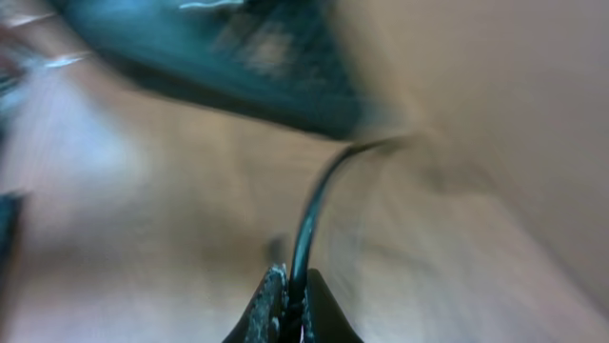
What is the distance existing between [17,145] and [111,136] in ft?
0.627

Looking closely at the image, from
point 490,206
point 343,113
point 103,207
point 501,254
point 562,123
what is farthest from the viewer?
point 103,207

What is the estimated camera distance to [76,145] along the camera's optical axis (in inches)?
23.81

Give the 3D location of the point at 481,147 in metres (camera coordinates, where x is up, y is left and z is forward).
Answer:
(0.037, -0.291, 0.498)

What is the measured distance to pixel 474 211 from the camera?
0.475 m

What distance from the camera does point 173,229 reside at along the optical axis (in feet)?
1.587

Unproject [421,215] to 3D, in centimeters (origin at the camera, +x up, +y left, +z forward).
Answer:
(-7.1, -18.4, 47.5)

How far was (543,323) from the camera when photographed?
37.9cm

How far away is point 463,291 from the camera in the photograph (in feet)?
1.333

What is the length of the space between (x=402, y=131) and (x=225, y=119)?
13.70 inches

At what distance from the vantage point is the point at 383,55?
2.292 ft

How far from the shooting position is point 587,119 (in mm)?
337

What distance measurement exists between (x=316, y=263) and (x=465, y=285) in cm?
20.2

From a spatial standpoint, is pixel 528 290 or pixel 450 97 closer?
pixel 528 290

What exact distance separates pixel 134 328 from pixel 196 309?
0.082m

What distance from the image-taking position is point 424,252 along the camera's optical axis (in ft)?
1.443

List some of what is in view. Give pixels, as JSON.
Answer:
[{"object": "cable", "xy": [314, 204]}]

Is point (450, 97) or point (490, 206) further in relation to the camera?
point (450, 97)
